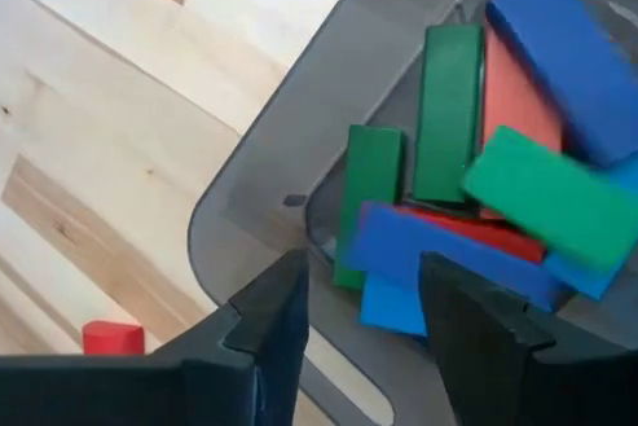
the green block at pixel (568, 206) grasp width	3 cm
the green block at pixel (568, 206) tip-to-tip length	6 cm
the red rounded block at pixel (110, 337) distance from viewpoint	24 cm
